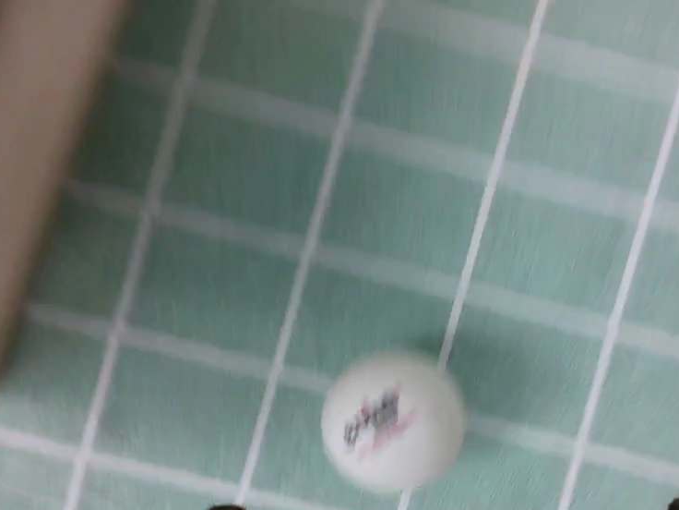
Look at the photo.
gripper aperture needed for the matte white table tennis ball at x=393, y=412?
3.9 cm

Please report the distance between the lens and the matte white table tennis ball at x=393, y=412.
22.2 cm

